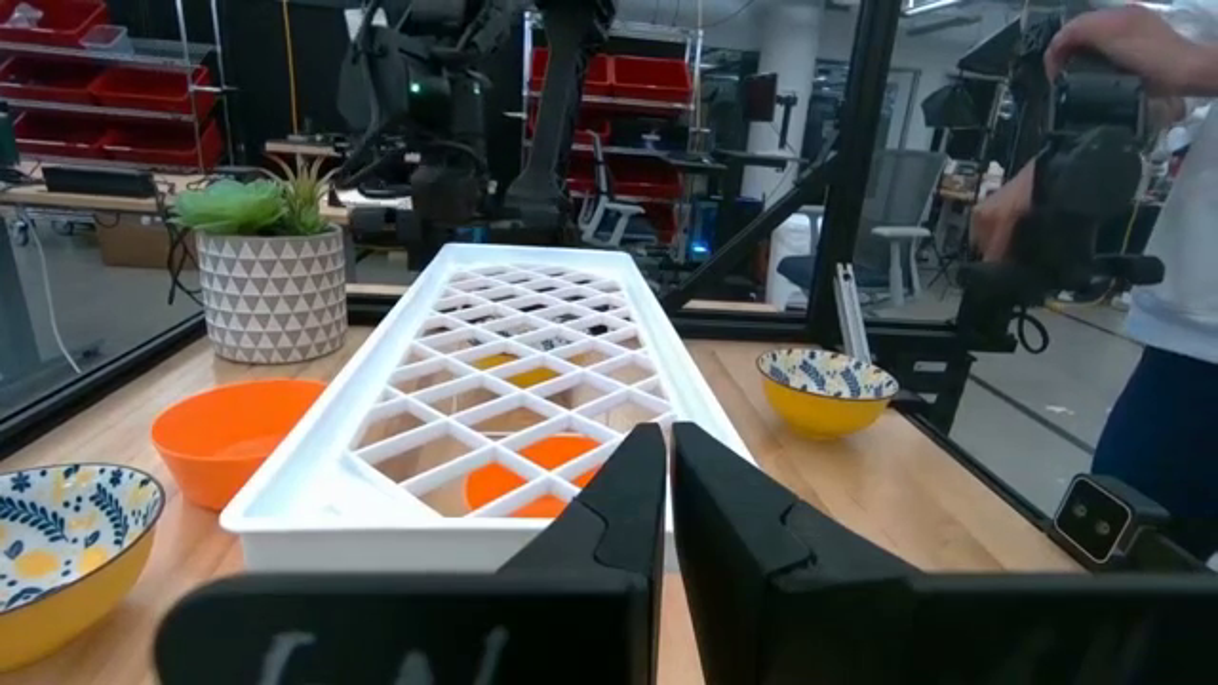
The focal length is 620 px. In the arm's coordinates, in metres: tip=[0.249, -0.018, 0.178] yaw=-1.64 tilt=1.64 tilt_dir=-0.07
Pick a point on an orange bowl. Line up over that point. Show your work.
Orange bowl: at (217, 434)
Where the gripper would land: below the picture
Offset right in the picture ≈ -0.276 m
Offset up in the picture ≈ 0.296 m
Picture right, in the arm's axes = (cos(yaw), sin(yaw)) = (cos(-1.64), sin(-1.64)) = (-0.069, -0.998)
Picture up, in the arm's axes = (-sin(yaw), cos(yaw)) = (0.998, -0.069)
Move = offset right · picture right + offset up · picture up = -0.276 · (-0.069, -0.998) + 0.296 · (0.998, -0.069) = (0.314, 0.255) m
Target = tip + move = (0.249, -0.018) + (0.314, 0.255) = (0.563, 0.237) m
Distance to move = √(0.314² + 0.255²) = 0.405 m
Lined up already (within 0.02 m)? 0.405 ≥ 0.02, so no
